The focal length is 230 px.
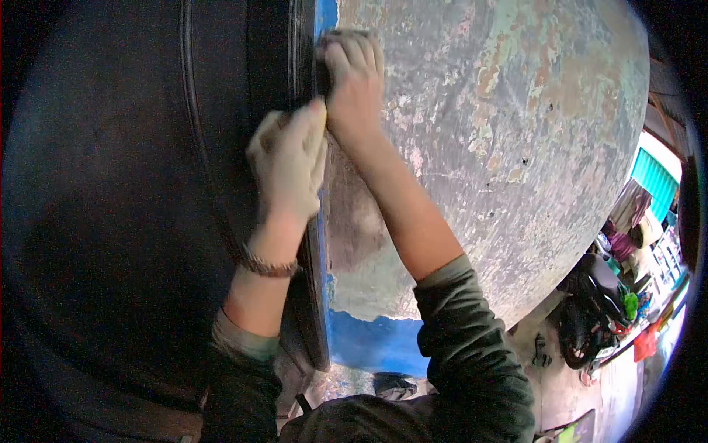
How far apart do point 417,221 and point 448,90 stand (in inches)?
6.84

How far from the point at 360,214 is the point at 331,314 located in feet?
1.432

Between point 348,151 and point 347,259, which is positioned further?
point 347,259

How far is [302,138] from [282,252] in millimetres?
104

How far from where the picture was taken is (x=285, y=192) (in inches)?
7.13

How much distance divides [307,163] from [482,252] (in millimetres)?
368

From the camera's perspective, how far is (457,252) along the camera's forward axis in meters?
0.252

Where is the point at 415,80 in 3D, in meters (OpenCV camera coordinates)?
(0.084, -0.169, 0.244)

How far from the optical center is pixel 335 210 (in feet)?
1.364

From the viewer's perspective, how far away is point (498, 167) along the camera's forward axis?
0.914ft

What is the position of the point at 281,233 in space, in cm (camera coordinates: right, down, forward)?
(-5.9, 1.7, 19.2)

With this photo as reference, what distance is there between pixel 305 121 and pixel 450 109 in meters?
0.191

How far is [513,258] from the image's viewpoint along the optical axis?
0.366 meters

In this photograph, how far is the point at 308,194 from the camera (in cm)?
20.7

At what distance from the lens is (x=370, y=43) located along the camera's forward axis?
8.00 inches

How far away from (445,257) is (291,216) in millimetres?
180

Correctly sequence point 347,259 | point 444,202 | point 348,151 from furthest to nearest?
point 347,259 > point 444,202 > point 348,151

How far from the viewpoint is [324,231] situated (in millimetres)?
452

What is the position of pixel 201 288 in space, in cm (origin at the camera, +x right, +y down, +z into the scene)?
(-16.2, 8.2, 20.1)

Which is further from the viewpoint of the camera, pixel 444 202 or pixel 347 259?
pixel 347 259

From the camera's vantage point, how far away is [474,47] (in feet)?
0.623

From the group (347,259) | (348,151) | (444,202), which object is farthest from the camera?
(347,259)
